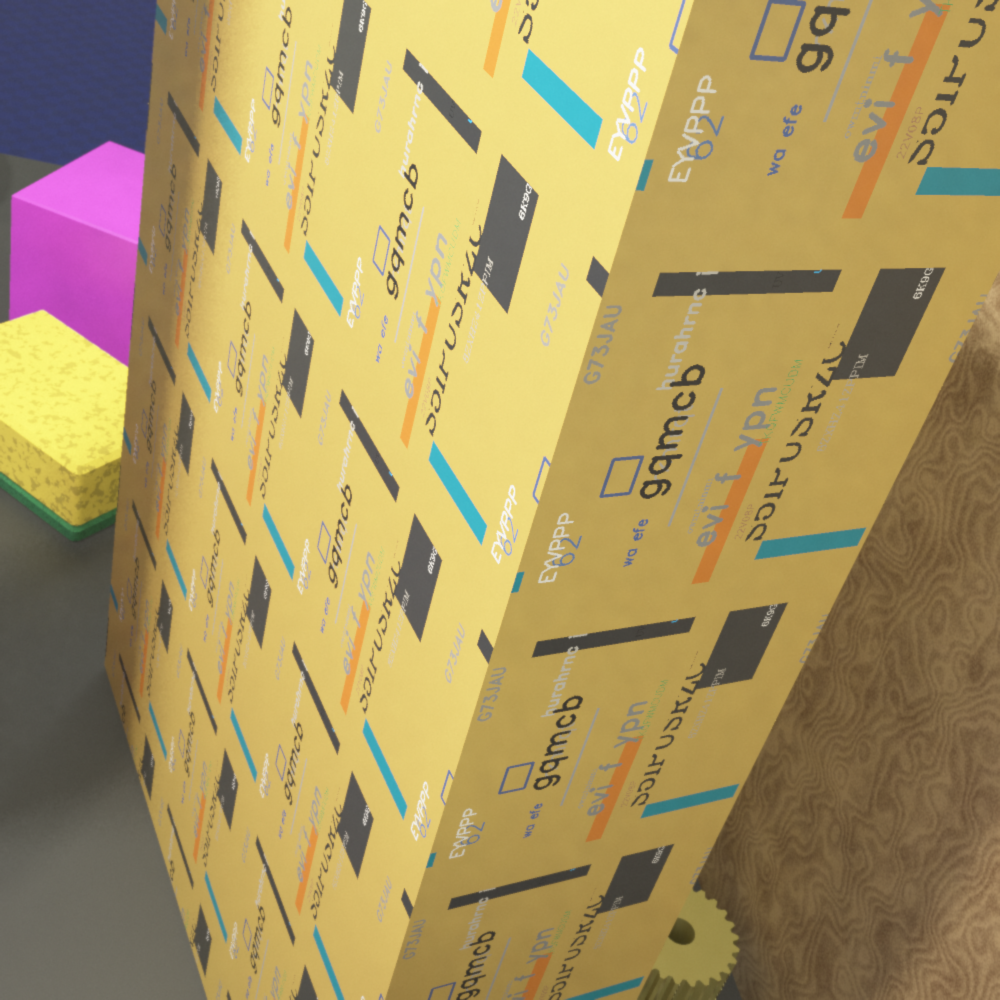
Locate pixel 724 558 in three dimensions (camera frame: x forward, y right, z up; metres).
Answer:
(0.195, 0.032, -0.008)

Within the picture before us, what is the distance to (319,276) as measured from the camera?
0.23 m

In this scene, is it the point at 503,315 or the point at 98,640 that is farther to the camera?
the point at 98,640

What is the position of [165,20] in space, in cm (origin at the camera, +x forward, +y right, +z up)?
(30.1, -7.3, 10.4)

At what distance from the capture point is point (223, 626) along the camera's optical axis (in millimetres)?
304

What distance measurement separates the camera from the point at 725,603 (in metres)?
0.20

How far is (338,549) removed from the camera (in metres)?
0.24

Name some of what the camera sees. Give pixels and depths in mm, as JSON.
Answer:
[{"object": "sponge", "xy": [60, 424], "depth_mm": 467}]

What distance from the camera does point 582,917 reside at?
24.6cm

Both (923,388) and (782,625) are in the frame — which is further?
(782,625)

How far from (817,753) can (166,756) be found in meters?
0.17

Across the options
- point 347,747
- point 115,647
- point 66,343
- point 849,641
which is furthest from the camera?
point 66,343

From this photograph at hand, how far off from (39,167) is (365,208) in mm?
517

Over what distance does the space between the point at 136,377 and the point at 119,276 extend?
18.5 cm

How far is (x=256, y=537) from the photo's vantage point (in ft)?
0.91

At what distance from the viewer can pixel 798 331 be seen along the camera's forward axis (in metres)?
0.17

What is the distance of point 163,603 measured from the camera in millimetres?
352

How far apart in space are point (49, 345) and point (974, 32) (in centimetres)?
41.1
